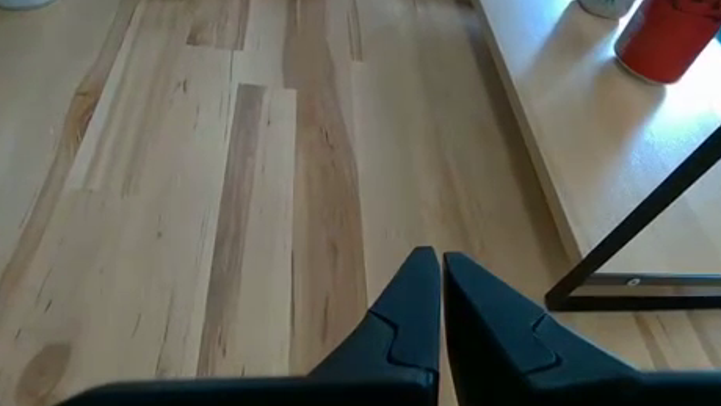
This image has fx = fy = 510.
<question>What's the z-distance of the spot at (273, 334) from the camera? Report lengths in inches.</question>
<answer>Around 10.9 inches.</answer>
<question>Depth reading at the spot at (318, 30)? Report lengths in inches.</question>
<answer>Approximately 18.0 inches.</answer>
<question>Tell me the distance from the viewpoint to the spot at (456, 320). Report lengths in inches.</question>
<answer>Estimated at 3.3 inches.</answer>
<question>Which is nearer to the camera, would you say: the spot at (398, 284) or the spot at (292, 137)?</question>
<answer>Closer: the spot at (398, 284)</answer>
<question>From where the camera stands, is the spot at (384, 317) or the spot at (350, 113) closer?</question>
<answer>Should be the spot at (384, 317).</answer>
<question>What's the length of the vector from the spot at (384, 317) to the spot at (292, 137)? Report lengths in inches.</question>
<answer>Approximately 12.1 inches.</answer>
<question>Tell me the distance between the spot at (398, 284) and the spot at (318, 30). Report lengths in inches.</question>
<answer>Roughly 16.2 inches in a straight line.</answer>
